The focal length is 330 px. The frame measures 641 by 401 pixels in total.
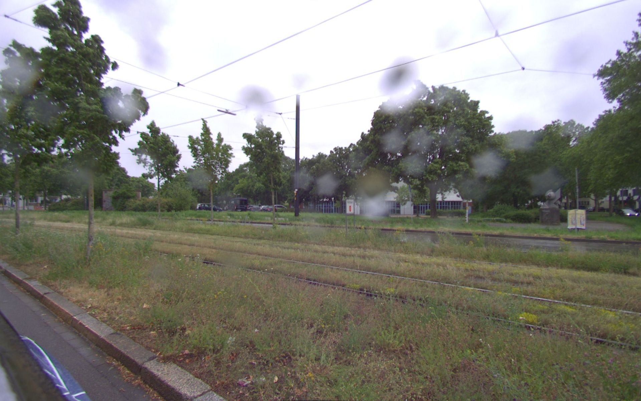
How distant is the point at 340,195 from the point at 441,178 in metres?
21.2

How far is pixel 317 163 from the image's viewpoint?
5339cm

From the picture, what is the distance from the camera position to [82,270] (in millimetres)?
6205

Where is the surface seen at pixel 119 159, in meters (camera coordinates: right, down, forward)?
(-4.60, -0.90, 7.82)

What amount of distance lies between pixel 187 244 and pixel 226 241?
1640mm

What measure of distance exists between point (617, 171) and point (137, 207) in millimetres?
51481

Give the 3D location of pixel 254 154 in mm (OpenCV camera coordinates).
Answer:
(-3160, -2264, 17183)

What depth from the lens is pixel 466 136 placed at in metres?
27.8

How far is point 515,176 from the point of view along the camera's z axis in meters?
49.4

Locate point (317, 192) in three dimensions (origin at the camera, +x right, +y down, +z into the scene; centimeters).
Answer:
(30, -91, 4827)

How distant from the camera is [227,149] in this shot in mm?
21251

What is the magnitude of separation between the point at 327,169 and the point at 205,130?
24.6 metres

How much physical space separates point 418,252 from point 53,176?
60.5m

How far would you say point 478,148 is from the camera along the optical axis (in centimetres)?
2623

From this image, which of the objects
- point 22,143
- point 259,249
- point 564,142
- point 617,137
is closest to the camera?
point 259,249

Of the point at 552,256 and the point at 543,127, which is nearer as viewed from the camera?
the point at 552,256

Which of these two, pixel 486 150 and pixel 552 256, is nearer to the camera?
pixel 552 256

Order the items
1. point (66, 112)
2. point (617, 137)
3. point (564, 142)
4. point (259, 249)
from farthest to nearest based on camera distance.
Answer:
point (564, 142) → point (617, 137) → point (259, 249) → point (66, 112)

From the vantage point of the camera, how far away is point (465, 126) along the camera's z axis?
2637 cm

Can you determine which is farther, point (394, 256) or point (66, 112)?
point (394, 256)

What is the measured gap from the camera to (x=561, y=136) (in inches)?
2495

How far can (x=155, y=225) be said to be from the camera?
21.2 m

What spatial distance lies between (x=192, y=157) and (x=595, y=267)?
64.5 feet
